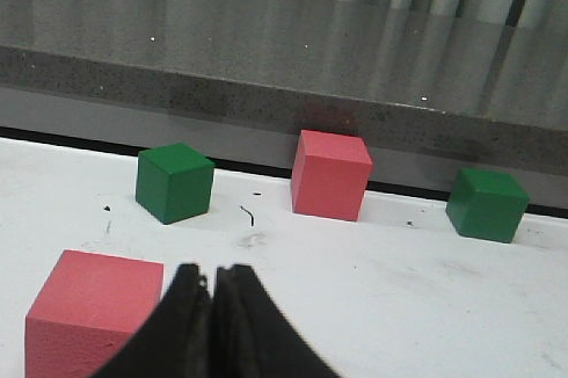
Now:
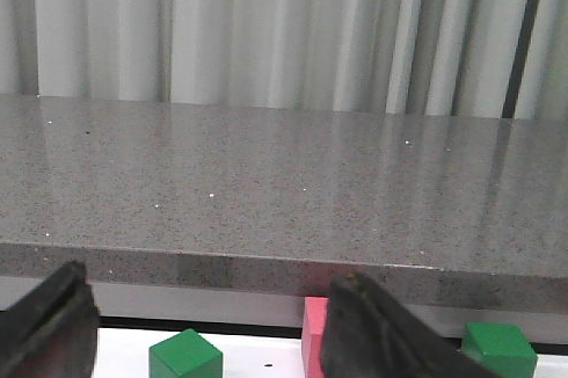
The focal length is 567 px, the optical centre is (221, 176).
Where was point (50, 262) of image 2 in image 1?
[38, 71]
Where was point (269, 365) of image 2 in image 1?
[258, 194]
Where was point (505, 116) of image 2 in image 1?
[509, 24]
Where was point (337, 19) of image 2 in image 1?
out of view
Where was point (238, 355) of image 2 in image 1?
[227, 183]
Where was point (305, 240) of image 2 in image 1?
[306, 78]
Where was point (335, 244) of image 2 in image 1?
[336, 84]
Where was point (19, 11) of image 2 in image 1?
out of view
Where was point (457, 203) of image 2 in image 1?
[460, 72]
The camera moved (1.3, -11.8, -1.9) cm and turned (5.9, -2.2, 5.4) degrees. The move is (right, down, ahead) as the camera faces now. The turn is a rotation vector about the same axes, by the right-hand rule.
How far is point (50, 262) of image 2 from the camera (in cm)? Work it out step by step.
Same point in image 1: (38, 71)
Lens distortion: small
Without the rotation = (38, 71) rotated by (-5.9, 2.2, -5.4) degrees = (58, 147)
Shift in y = 147 - 262 = -115 px
Pixels from centre = 147 - 176 = -29 px
Depth = (focal length * move down - pixels from centre * move ahead) / shift = (567 * (-11.8) - (-29) * (-1.9)) / (-115) = (-6690.6 - 55.1) / (-115) = -6745.7 / (-115) = 58.7 cm
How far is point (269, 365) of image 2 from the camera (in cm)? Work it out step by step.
Same point in image 1: (258, 194)
Lens distortion: small
Without the rotation = (258, 194) rotated by (-5.9, 2.2, -5.4) degrees = (285, 248)
Shift in y = 248 - 365 = -117 px
Pixels from centre = 248 - 176 = 72 px
Depth = (focal length * move down - pixels from centre * move ahead) / shift = (567 * (-11.8) - 72 * (-1.9)) / (-117) = (-6690.6 - (-136.8)) / (-117) = -6553.8 / (-117) = 56.0 cm
